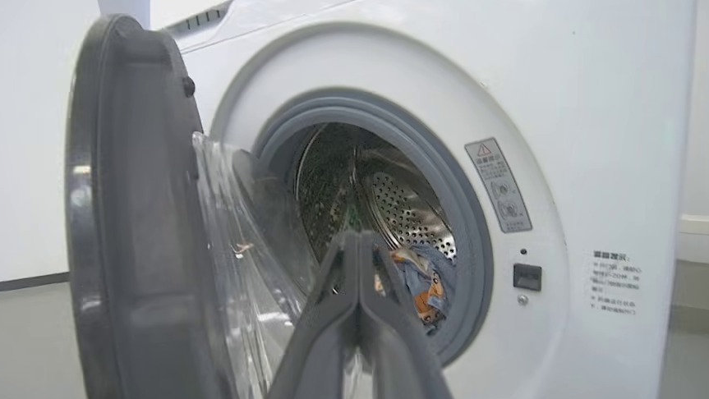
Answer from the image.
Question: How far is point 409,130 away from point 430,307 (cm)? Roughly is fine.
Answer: 24

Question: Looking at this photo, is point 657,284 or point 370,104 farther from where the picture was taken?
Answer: point 370,104

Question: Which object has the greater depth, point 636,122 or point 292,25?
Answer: point 292,25

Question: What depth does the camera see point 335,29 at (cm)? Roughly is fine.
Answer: 35

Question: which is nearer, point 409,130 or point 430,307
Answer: point 409,130

